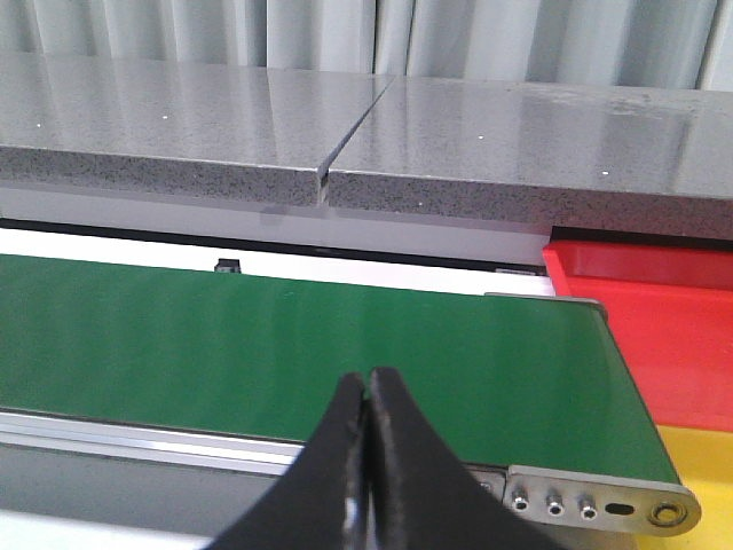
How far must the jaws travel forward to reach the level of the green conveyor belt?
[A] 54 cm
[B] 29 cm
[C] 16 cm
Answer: [C] 16 cm
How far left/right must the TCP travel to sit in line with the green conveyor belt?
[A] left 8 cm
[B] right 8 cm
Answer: [B] right 8 cm
